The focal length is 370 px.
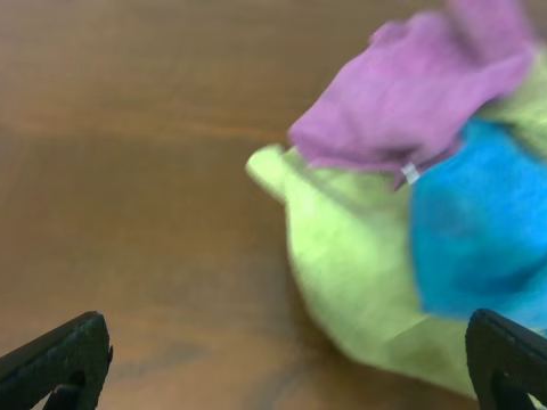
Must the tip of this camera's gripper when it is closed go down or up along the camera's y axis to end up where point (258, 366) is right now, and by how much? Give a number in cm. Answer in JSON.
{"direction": "down", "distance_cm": 6.5}

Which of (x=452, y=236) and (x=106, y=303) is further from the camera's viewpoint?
(x=106, y=303)

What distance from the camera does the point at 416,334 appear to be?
0.635 feet

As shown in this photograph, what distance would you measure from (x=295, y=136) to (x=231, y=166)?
0.221 feet

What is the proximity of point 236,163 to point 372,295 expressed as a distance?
0.533 ft

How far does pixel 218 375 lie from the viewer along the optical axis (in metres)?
0.225

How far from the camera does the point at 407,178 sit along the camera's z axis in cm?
23.1

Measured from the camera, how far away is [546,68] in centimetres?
23.9

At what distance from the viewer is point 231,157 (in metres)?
0.315

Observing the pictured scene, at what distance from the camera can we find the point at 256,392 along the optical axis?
0.220 metres

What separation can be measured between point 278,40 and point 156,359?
0.329 metres

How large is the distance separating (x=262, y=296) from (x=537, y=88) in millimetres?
225

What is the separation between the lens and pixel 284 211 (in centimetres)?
28.7

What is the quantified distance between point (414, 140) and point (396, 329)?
10.9cm

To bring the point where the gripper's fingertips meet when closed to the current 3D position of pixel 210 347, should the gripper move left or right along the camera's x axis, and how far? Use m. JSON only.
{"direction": "left", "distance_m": 0.042}

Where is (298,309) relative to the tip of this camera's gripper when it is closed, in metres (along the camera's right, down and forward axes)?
(0.015, 0.035, 0.152)

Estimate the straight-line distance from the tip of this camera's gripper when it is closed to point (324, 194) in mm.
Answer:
142

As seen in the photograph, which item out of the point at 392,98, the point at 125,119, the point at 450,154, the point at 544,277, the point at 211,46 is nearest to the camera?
the point at 544,277

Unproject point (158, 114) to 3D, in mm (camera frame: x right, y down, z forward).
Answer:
(-105, -83, 341)

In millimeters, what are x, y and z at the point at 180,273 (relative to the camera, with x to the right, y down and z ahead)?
(-65, 48, 260)

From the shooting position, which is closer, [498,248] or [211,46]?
[498,248]

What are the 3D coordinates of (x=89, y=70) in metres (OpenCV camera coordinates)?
(-0.185, -0.136, 0.373)

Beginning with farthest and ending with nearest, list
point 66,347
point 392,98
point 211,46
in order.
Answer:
1. point 211,46
2. point 392,98
3. point 66,347

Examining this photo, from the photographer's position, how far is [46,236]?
276 mm

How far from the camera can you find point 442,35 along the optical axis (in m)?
0.278

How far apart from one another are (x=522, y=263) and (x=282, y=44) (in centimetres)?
31.2
